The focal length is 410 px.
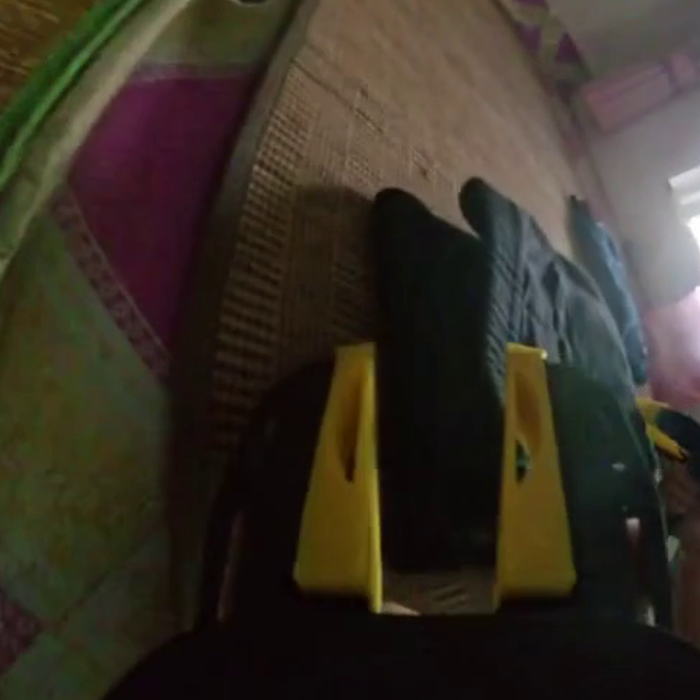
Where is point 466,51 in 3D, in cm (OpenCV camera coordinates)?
(19.6, -57.8, 64.0)

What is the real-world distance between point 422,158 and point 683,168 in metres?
1.833

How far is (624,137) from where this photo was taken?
1.549 metres

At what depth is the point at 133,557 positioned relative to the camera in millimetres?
141

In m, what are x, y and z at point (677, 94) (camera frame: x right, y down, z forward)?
(1.531, -1.290, 1.320)

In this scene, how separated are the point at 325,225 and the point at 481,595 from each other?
0.889 ft

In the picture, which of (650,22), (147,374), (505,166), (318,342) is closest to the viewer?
(147,374)

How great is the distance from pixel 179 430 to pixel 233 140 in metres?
0.165

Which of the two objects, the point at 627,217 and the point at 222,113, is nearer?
the point at 222,113

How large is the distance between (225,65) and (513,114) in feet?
2.296

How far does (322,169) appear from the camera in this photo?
0.852ft

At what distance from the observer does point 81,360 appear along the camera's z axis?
151mm

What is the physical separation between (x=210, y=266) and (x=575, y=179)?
1.194 metres

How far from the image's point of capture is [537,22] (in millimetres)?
1446

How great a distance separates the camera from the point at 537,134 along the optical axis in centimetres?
82.6

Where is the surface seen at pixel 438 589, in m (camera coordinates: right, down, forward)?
(0.048, 0.149, 0.224)

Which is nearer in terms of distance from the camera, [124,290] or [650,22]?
[124,290]

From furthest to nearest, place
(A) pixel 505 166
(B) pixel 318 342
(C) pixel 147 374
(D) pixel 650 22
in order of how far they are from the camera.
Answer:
1. (D) pixel 650 22
2. (A) pixel 505 166
3. (B) pixel 318 342
4. (C) pixel 147 374

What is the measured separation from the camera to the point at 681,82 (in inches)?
49.78

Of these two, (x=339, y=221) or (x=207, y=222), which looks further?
(x=339, y=221)

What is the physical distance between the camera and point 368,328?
10.04 inches

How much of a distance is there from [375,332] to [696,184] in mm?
1964

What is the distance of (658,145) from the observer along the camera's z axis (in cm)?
141.6
